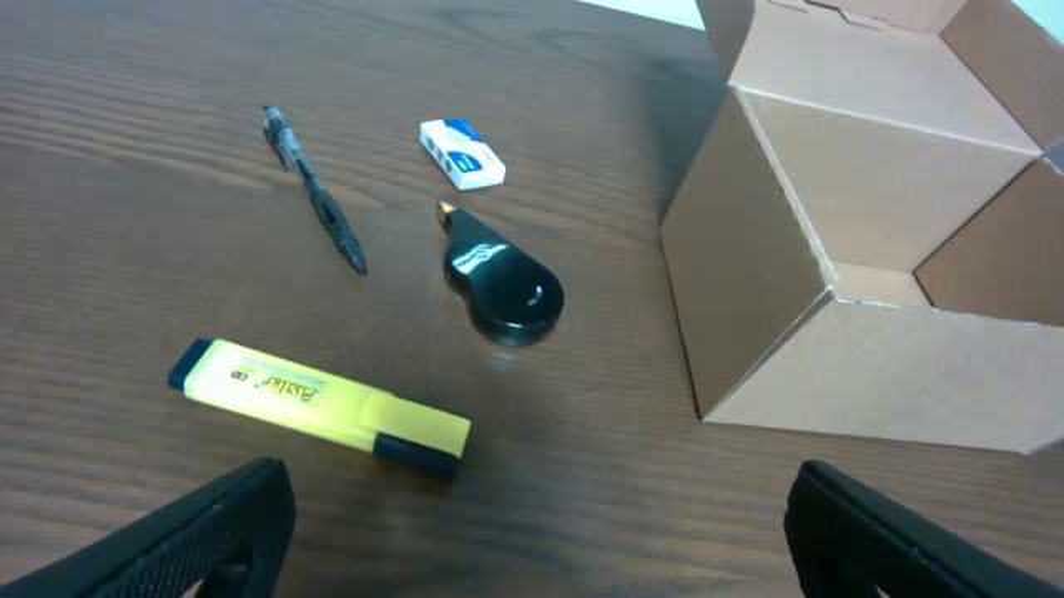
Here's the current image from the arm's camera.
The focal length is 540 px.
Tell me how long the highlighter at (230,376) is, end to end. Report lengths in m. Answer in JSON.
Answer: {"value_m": 0.115}
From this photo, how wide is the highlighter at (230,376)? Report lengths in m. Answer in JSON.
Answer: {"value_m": 0.024}
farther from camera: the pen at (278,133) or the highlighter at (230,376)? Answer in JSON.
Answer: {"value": "pen"}
